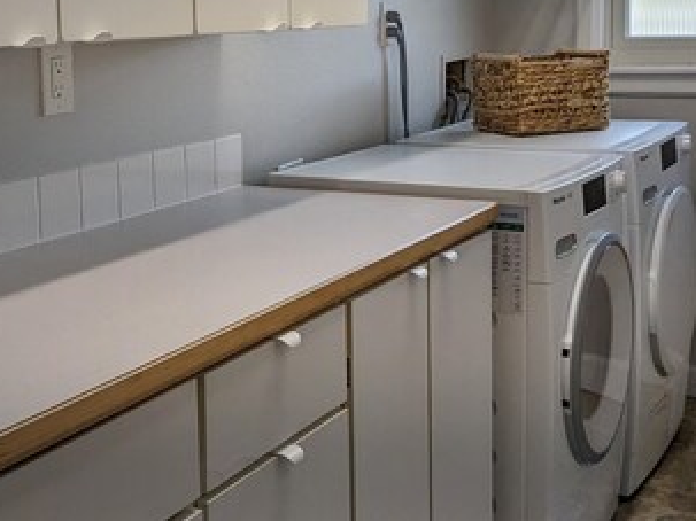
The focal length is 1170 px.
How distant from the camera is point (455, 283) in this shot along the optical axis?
2170mm

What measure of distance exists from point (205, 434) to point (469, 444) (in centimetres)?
96

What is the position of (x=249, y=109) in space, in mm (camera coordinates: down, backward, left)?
(-333, -2565, 217)

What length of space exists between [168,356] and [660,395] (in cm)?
216

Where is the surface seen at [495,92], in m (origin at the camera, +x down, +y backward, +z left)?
(-0.45, -3.20, -0.39)

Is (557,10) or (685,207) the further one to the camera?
(557,10)

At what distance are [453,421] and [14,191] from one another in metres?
0.90

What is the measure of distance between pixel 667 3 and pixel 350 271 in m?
2.46

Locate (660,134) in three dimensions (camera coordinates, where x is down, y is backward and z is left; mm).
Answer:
(-337, -3196, -815)

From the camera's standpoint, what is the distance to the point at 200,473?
1.44m

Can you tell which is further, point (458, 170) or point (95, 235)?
point (458, 170)

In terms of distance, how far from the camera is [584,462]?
8.62 ft

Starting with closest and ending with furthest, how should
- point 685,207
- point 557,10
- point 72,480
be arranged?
point 72,480 < point 685,207 < point 557,10

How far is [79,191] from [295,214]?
405 millimetres

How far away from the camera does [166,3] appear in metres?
1.71

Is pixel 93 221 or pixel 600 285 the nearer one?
pixel 93 221

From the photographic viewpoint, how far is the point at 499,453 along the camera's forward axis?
2.48 meters

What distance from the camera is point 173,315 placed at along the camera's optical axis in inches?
58.7

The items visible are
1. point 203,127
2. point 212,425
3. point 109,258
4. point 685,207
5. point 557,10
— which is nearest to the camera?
point 212,425

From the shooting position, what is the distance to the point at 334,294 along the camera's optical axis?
170 centimetres

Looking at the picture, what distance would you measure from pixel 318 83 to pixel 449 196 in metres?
0.64

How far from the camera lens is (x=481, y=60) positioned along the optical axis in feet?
10.7

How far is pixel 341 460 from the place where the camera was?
181cm
